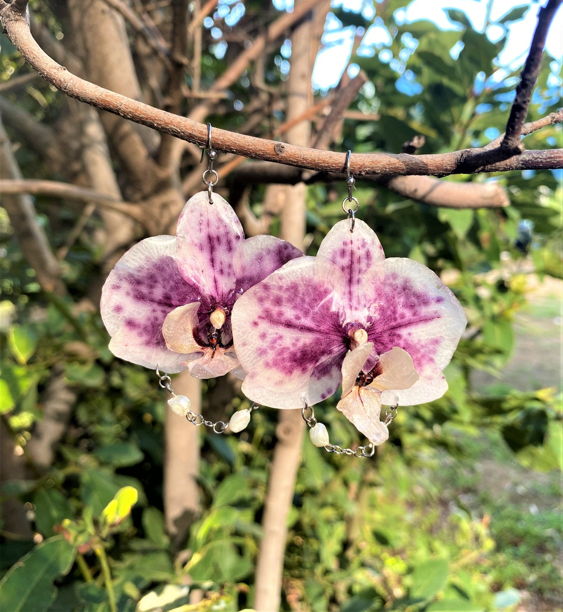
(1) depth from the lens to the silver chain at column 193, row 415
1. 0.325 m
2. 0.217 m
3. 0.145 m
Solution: 2
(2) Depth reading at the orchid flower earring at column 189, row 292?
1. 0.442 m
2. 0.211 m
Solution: 2
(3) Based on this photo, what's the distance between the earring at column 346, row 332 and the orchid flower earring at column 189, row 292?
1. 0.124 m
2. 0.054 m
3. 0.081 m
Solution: 2
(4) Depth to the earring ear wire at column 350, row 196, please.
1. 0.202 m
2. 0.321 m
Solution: 1
